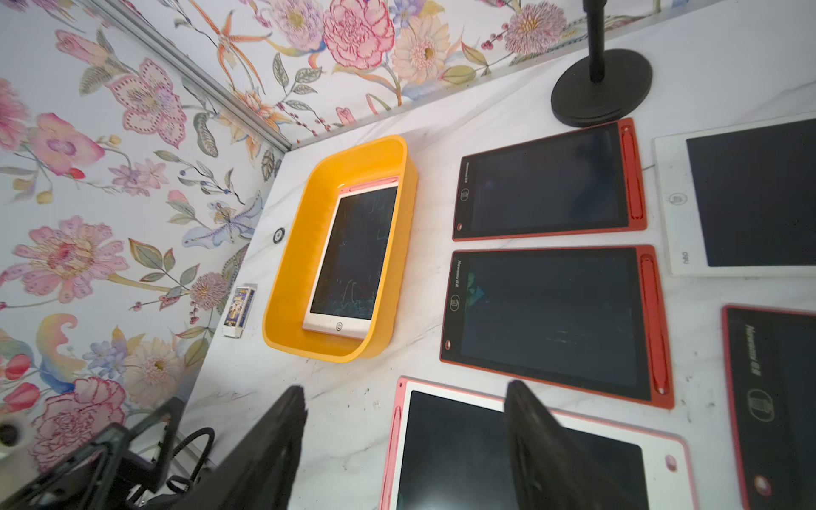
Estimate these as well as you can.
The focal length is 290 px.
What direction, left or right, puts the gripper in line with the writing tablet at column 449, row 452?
right
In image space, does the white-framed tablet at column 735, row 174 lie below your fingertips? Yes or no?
no
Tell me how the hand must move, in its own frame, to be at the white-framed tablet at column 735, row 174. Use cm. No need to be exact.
33 to the right; 2 up; 22 forward
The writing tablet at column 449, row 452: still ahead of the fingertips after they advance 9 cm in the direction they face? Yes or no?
yes
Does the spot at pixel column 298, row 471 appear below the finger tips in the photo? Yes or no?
yes
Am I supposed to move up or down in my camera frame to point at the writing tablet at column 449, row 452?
down
